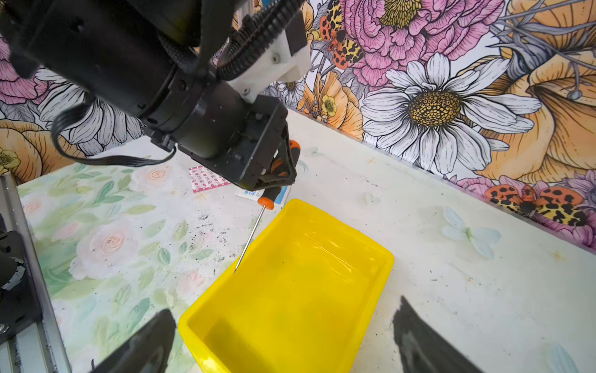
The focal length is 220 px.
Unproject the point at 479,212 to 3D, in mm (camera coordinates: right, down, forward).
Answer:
(387, 53, 501)

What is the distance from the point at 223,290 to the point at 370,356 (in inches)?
8.45

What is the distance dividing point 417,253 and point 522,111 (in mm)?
320

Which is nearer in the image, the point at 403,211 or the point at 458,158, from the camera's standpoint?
the point at 403,211

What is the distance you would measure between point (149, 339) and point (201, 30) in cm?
11.2

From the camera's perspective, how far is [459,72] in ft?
1.577

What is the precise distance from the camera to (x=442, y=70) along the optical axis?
0.497m

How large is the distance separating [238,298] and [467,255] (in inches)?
16.27

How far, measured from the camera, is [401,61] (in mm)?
538

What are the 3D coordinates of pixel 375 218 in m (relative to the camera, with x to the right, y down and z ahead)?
(0.158, 0.063, 0.469)

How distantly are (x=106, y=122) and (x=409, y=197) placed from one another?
0.807 m

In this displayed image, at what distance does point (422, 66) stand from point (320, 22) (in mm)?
294

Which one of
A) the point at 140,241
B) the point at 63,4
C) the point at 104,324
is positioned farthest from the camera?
the point at 140,241

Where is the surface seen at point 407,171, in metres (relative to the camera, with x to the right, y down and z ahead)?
(0.276, -0.033, 0.583)

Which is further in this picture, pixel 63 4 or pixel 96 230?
pixel 96 230

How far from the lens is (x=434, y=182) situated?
22.00 inches

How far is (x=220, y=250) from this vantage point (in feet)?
1.279

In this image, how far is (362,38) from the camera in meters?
0.571

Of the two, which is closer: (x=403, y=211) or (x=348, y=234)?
(x=348, y=234)

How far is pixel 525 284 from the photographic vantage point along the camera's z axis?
39.3cm

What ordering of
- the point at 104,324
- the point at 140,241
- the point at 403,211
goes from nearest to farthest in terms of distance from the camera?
the point at 104,324 → the point at 140,241 → the point at 403,211

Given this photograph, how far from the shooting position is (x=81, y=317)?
0.983ft

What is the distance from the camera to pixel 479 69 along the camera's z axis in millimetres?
459
